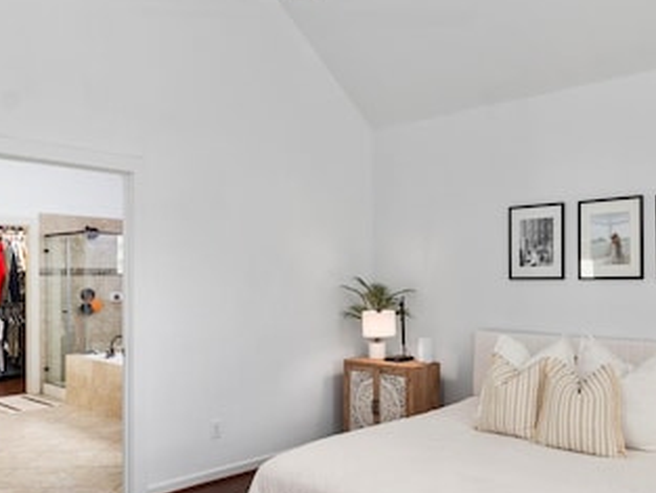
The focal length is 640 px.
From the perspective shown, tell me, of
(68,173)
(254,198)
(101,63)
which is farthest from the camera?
(68,173)

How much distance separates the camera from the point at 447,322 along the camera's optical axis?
195 inches

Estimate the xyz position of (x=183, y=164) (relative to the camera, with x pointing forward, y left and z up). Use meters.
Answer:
(4.38, 0.94, 0.53)

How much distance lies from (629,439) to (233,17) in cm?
371

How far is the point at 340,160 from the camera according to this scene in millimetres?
5402

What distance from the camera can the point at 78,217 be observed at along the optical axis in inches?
313

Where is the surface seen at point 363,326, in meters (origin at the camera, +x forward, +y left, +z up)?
(4.95, -0.29, -0.63)

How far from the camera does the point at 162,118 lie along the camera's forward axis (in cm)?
429

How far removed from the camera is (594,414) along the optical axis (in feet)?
9.57

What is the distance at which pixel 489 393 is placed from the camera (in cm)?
339

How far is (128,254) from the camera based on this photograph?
4071 mm

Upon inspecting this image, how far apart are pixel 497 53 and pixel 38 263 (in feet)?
19.1

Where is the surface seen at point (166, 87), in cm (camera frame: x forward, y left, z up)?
(432, 103, 101)

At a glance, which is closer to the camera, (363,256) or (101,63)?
(101,63)

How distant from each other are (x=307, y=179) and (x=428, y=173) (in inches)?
38.7

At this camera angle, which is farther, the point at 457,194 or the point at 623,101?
the point at 457,194

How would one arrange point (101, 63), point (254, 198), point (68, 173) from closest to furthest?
point (101, 63) → point (254, 198) → point (68, 173)

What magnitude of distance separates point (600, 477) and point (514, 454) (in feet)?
1.48

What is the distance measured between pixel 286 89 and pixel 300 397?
7.84 feet

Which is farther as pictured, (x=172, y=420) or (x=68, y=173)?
(x=68, y=173)

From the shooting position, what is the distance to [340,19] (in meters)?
4.78

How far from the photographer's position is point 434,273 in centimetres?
509

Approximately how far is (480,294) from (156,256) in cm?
234
